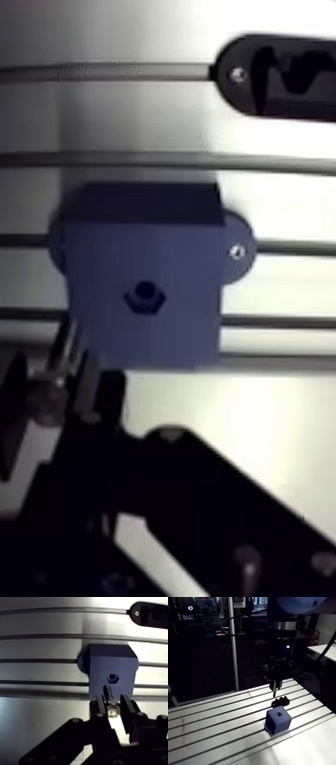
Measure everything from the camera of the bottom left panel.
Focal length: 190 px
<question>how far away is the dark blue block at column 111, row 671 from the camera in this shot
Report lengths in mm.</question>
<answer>288 mm</answer>
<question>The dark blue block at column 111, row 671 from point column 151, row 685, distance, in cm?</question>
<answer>14 cm</answer>
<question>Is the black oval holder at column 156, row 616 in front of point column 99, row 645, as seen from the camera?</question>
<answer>yes</answer>
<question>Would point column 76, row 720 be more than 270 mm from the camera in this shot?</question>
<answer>no</answer>
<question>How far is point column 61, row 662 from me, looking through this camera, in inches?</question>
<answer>14 in</answer>
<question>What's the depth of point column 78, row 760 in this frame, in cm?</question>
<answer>48 cm</answer>
